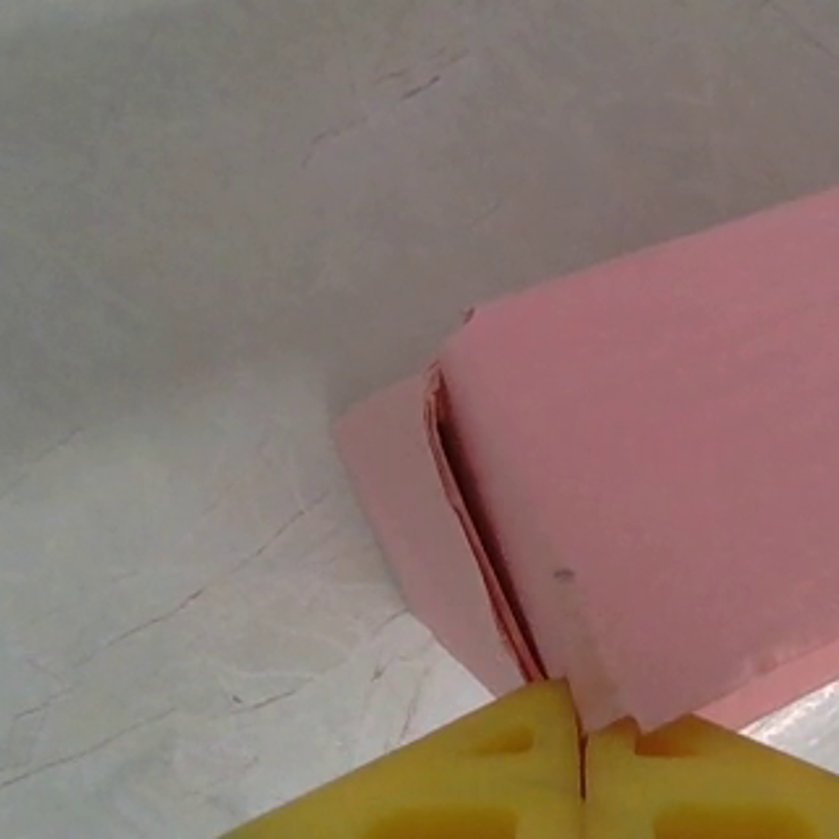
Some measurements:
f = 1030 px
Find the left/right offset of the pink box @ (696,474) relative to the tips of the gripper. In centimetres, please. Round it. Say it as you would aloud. One centimetre to the right
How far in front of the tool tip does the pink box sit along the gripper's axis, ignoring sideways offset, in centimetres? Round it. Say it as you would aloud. One centimetre
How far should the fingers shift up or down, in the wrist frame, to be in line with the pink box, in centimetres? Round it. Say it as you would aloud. Two centimetres up
